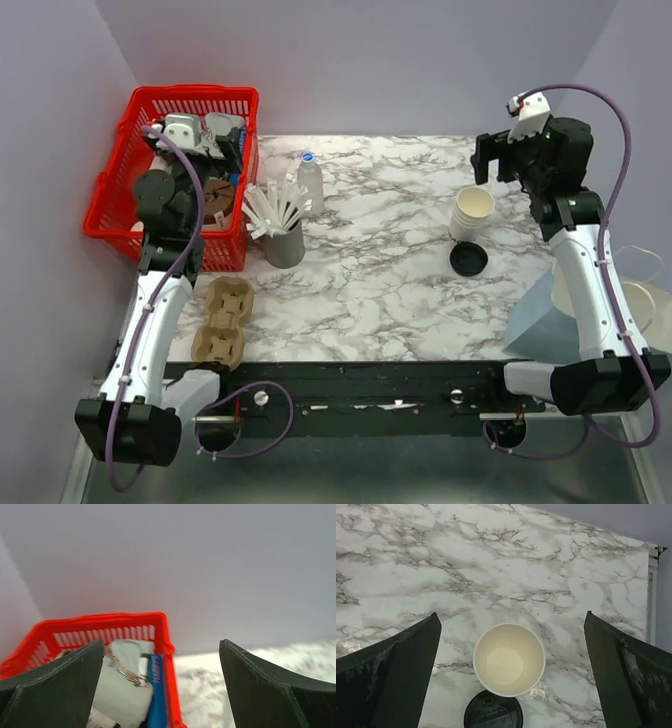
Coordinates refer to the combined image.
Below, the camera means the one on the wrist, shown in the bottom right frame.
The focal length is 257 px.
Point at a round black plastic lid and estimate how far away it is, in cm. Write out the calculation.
Pixel: (492, 719)
Opposite edges: (464, 717), (522, 717)
Apparent size = 522 − 464 = 58 px
True size ≈ 9.2 cm
Depth = focal length × true size ÷ apparent size = 257 × 9.2 ÷ 58 = 40.8 cm
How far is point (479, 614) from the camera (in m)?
0.493
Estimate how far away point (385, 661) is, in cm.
9.1
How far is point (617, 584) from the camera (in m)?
0.563
